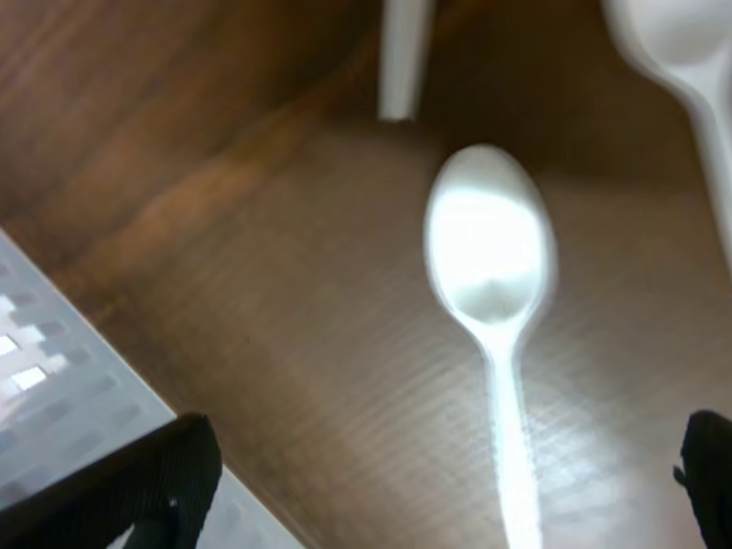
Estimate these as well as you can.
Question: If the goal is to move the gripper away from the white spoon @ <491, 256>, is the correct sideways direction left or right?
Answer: Left

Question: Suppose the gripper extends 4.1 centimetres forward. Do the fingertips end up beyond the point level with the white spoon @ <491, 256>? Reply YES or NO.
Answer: NO

